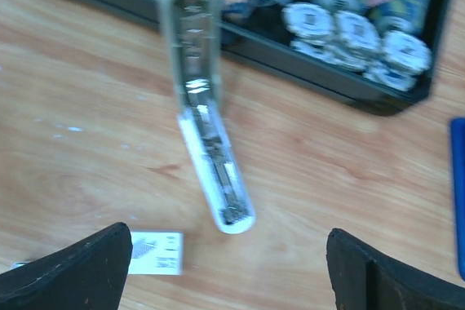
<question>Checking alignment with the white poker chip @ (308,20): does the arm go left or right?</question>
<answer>right</answer>
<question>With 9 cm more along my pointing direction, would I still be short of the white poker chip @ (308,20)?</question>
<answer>yes</answer>
